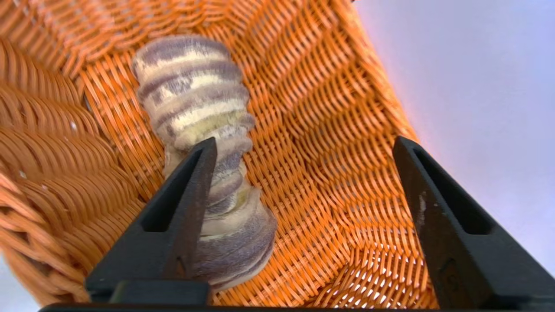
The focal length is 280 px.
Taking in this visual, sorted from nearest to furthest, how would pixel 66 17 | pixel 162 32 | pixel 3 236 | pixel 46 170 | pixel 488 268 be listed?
pixel 488 268 < pixel 3 236 < pixel 46 170 < pixel 66 17 < pixel 162 32

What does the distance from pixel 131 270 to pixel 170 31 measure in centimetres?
17.9

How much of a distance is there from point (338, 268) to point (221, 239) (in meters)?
0.132

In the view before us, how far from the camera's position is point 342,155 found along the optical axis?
0.687 ft

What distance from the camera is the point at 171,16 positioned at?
0.187 meters

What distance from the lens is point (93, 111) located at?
0.172 m

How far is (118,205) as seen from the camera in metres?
0.150

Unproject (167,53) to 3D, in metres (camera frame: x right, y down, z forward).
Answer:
(-0.061, -0.057, 0.153)

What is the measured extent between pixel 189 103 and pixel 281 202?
0.109 metres

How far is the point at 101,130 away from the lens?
173 mm

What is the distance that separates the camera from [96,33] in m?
0.165

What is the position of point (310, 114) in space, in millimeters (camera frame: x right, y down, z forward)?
(22, -32, 209)

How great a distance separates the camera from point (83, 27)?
6.20 inches

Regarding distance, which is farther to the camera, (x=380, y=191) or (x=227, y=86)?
(x=380, y=191)

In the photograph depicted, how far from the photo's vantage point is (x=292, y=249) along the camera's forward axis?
223 millimetres

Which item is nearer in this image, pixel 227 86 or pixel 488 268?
pixel 488 268

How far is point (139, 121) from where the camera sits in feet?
0.602

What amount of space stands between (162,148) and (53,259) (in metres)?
0.103

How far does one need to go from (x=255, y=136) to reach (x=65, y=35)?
128 mm

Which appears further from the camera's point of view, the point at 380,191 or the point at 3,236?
the point at 380,191

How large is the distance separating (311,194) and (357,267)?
7.0cm

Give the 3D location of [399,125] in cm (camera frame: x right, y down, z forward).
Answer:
(7.3, -2.0, 17.3)

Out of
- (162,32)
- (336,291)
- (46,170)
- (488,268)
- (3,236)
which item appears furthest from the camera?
(336,291)
